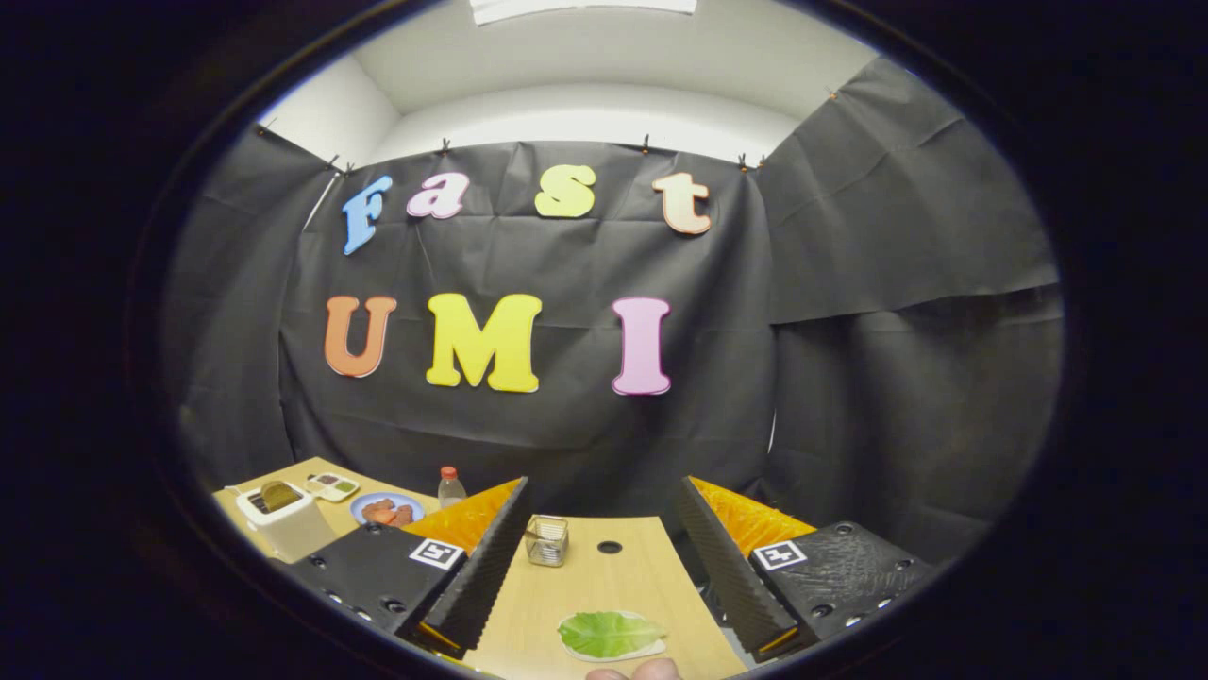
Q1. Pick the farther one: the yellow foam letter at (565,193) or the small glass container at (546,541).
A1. the yellow foam letter

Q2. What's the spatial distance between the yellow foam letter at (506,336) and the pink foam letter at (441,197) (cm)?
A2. 63.2cm

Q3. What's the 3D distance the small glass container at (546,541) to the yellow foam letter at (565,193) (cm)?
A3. 107.9cm

